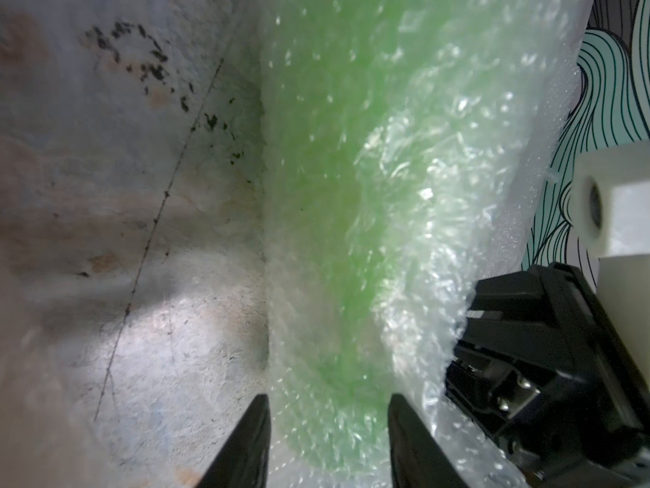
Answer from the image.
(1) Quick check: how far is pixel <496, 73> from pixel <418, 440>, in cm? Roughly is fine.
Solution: 9 cm.
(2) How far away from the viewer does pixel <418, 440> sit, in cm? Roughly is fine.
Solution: 7 cm.
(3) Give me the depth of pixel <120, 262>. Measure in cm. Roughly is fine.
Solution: 10 cm.
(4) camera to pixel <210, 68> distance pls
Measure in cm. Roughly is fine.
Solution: 11 cm.
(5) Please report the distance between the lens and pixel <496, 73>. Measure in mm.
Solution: 65 mm.
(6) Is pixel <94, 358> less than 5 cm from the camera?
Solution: No.
